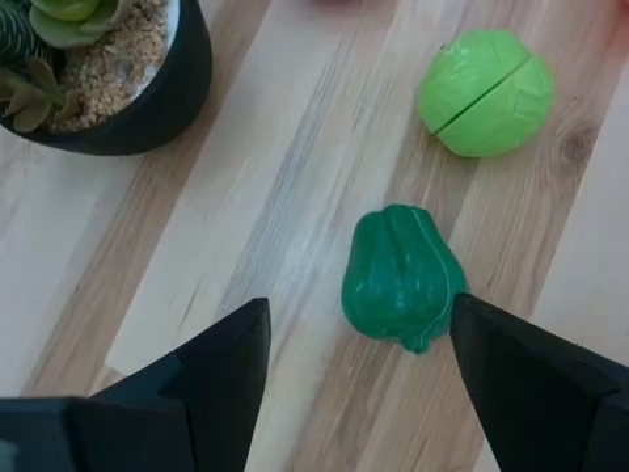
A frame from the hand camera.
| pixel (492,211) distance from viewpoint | 19 centimeters |
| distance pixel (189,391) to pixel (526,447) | 6 centimeters |
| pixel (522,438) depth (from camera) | 7 centimeters |
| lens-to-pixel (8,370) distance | 22 centimeters |
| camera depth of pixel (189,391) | 6 centimeters |
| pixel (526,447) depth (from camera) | 7 centimeters |
